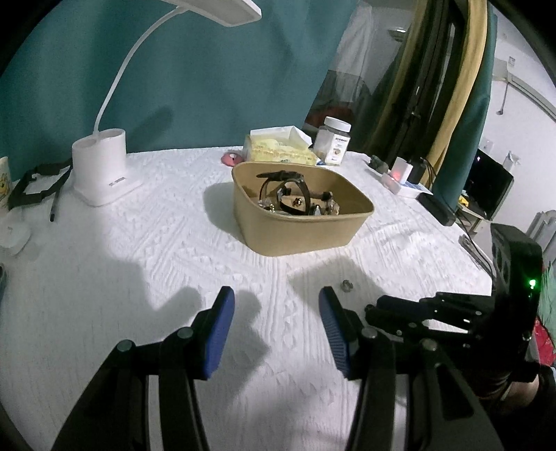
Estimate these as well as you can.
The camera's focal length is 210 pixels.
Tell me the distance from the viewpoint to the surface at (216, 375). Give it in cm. Approximately 11.8 centimetres
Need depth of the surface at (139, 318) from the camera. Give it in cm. Approximately 13.0 centimetres
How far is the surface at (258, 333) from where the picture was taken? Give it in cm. Approximately 15.2 centimetres
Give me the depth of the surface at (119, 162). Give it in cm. Approximately 23.5 centimetres
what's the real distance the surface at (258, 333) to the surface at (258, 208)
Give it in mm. Approximately 102 millimetres
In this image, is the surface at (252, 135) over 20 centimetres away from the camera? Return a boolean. True
